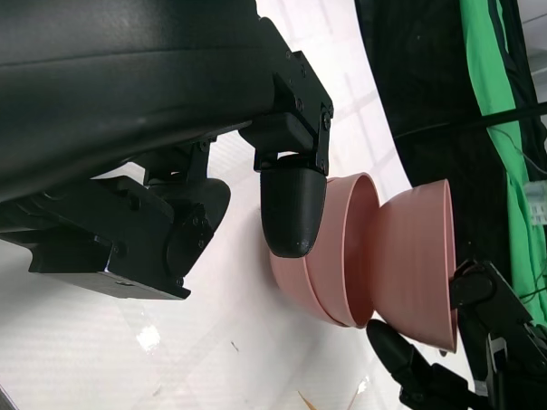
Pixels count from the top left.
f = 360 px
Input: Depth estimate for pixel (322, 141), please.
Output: roughly 13.4 cm
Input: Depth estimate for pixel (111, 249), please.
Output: roughly 9.1 cm
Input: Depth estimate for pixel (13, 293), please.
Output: roughly 16.6 cm
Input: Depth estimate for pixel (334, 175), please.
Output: roughly 40.4 cm
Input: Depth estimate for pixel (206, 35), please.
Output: roughly 7.6 cm
